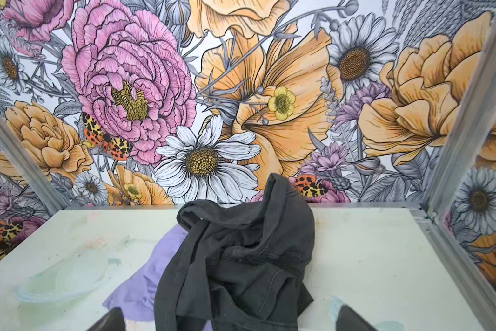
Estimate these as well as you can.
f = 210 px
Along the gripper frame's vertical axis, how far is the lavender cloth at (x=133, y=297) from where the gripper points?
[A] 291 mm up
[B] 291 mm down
B
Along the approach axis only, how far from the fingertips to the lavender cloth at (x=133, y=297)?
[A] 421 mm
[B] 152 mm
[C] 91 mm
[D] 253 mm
D
